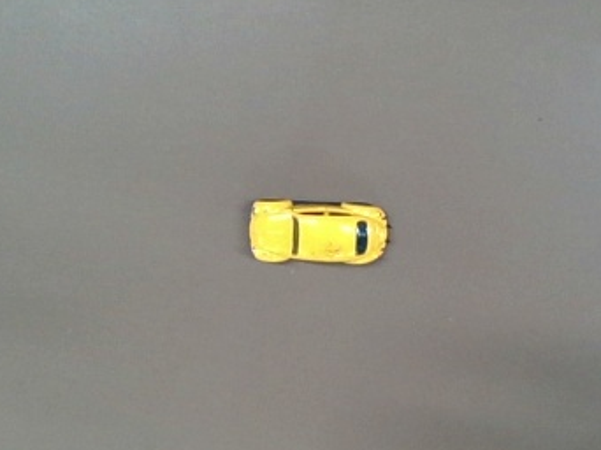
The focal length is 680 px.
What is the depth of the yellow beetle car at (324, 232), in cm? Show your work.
Actual size ≈ 10.4 cm
Endpoints: (250, 230), (387, 234)
Size in the image = √((387 - 250)² + (234 - 230)²) = 137 px
Depth = focal length · actual size / size in the image = 680 · 10.4 / 137 = 51.6 cm
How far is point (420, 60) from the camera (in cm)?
51.7
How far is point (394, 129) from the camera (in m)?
0.53
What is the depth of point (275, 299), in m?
0.56
